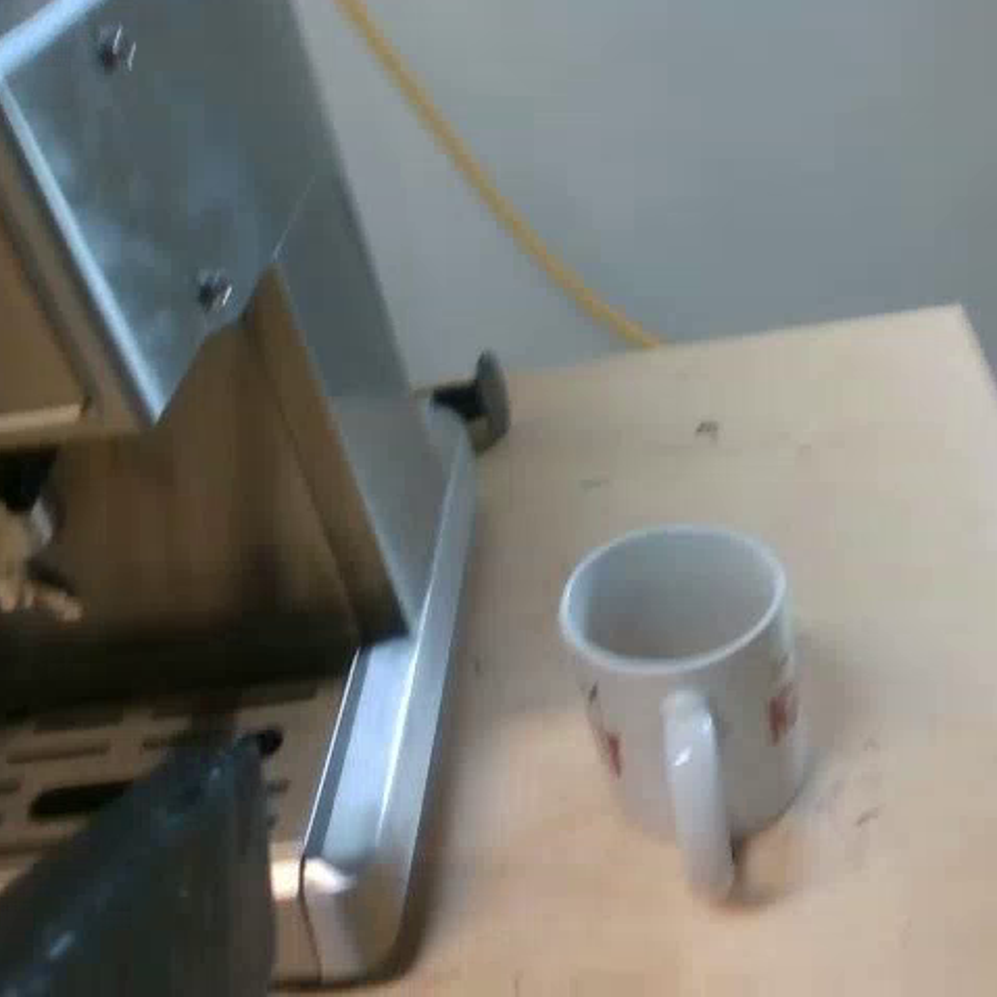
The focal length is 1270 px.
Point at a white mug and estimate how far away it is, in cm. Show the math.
Location: (689, 685)
Edges: (661, 529), (717, 900)
Apparent size = sqrt((717 - 661)^2 + (900 - 529)^2) = 375 px
True size ≈ 13.8 cm
Depth = focal length * true size / apparent size = 1270 * 13.8 / 375 = 46.7 cm
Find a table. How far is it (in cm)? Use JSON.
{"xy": [852, 455], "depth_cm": 66.7}
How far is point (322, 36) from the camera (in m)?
1.098
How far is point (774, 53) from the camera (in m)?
1.105
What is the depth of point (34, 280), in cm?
31.4
